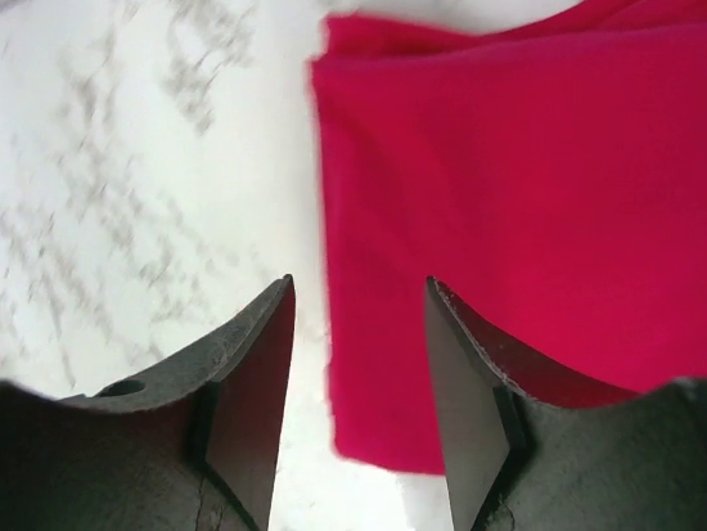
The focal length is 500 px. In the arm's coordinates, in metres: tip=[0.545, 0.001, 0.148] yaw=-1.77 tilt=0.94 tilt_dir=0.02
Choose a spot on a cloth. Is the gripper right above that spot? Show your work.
Cloth: pixel (573, 165)
Going straight down, the gripper lands at: (415, 275)
Gap right in the image ≈ 0.071 m
Gap up in the image ≈ 0.048 m
Image right, in the arm's axes = (cos(yaw), sin(yaw)) = (cos(-1.77), sin(-1.77)) = (-0.198, -0.980)
Image up, in the arm's axes = (-sin(yaw), cos(yaw)) = (0.980, -0.198)
Move = gap right × image right + gap up × image up = 0.071 × (-0.198, -0.980) + 0.048 × (0.980, -0.198) = (0.033, -0.079) m
Target = tip + move = (0.545, 0.001) + (0.033, -0.079) = (0.578, -0.078) m
Length of the move = √(0.033² + (-0.079)²) = 0.086 m
Lined up (within 0.02 m)? 0.086 ≥ 0.02, so no
